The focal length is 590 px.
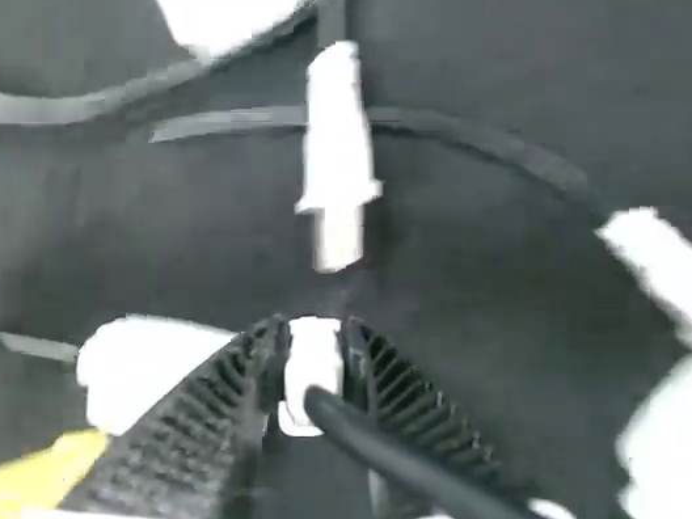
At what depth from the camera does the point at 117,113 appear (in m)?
0.176

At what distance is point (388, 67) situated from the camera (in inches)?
6.28

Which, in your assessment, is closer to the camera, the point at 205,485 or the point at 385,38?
the point at 205,485

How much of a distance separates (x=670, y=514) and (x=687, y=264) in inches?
2.26

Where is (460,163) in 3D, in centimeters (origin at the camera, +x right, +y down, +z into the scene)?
(3.0, -2.6, 15.8)

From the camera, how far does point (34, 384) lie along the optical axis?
0.192m

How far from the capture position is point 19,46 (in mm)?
180

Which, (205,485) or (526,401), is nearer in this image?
(205,485)

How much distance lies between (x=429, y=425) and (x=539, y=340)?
7.0 cm

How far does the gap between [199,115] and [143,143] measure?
0.77 inches

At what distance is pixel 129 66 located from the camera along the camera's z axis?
0.174m

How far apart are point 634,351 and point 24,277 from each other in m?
0.180

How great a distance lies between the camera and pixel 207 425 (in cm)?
9.9

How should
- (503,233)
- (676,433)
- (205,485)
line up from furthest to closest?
1. (503,233)
2. (676,433)
3. (205,485)

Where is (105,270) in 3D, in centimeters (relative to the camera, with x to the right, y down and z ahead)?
(-7.3, 0.3, 18.3)

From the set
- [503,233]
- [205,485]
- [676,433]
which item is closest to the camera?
[205,485]

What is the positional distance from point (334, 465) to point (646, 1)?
0.148m

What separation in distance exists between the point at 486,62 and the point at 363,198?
0.158 feet

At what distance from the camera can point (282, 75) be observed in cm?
16.5

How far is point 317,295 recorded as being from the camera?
0.170 metres

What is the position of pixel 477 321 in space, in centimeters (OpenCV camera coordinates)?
(3.6, 1.7, 16.1)

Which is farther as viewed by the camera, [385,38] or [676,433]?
[385,38]

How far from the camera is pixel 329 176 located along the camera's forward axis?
0.489 feet
